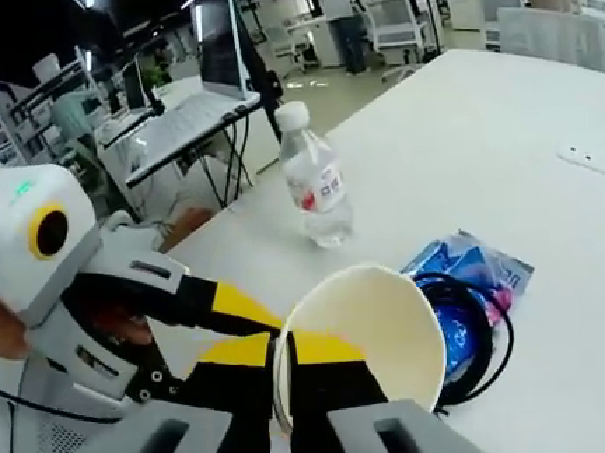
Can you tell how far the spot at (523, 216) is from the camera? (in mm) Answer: 292 mm
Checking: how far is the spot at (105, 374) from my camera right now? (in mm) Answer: 105 mm
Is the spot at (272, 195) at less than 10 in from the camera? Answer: no
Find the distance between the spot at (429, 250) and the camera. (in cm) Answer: 29 cm
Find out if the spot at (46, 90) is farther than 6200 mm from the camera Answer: no
